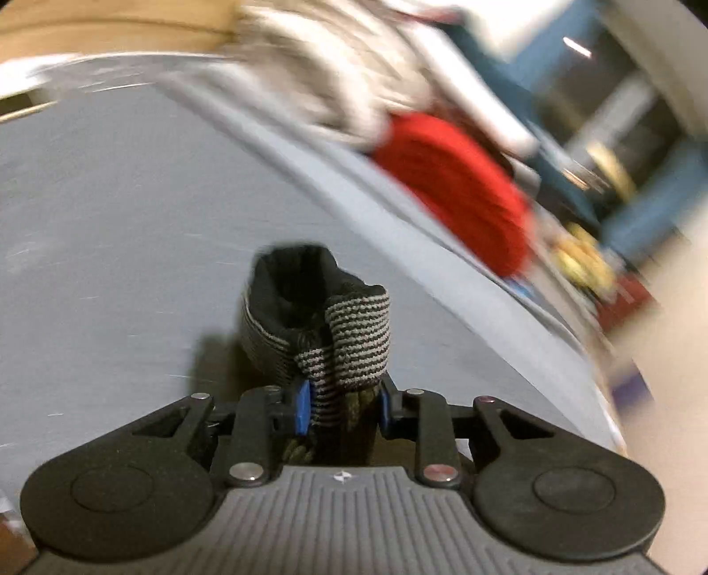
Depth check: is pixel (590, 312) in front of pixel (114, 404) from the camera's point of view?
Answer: no
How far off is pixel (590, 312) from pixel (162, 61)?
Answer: From pixel (162, 61) to pixel (590, 312) it is 1.973 m.
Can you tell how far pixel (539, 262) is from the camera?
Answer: In camera coordinates, pixel (539, 262) has a depth of 1.340 m.
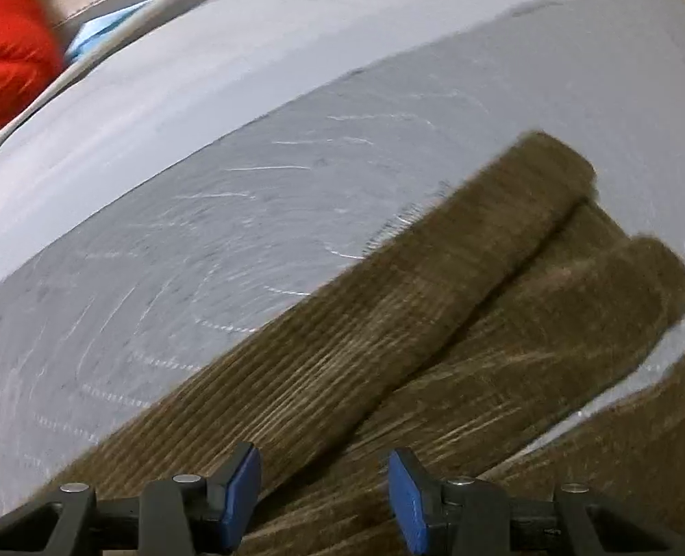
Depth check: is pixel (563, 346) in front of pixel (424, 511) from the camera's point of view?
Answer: no
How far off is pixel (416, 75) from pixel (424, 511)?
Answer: From pixel (424, 511) to pixel (416, 75) it is 0.427 m.
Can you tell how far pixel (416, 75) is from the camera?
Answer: In camera coordinates, pixel (416, 75) has a depth of 0.445 m.
